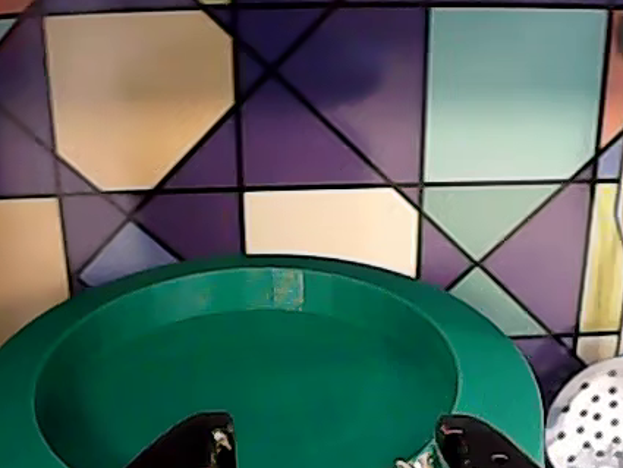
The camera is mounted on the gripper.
the surface at (452, 145) distance from lens (centimetres): 31.7
depth of the surface at (273, 145) (centimetres): 31.1
sensor-to-skimmer seen at (617, 423) distance (centimetres): 34.9
depth to the surface at (365, 94) (centimetres): 30.8
the surface at (49, 145) camera range (centimetres): 30.7
